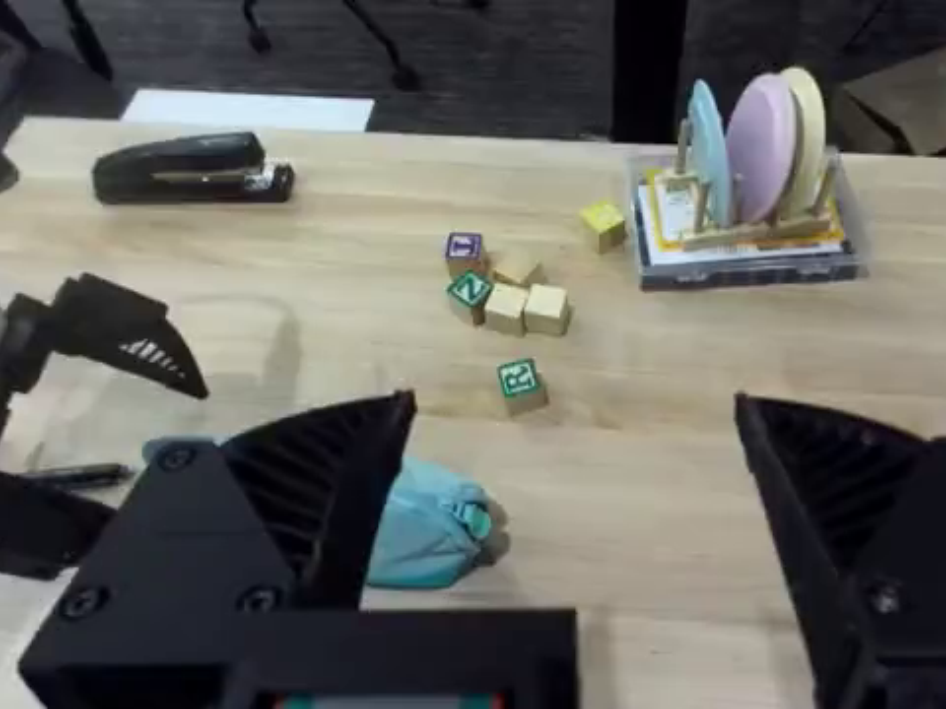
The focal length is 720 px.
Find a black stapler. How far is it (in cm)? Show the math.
Pixel: (202, 168)
Opposite edges: (93, 170), (290, 166)
Span in the image = sqrt((290 - 93)**2 + (170 - 166)**2) = 197 px
Actual span ~ 17.8 cm
Distance = focal length * actual span / span in the image = 720 * 17.8 / 197 = 65.1 cm
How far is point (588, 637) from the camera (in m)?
0.48
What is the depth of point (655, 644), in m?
0.48
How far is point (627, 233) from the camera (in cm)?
65.9
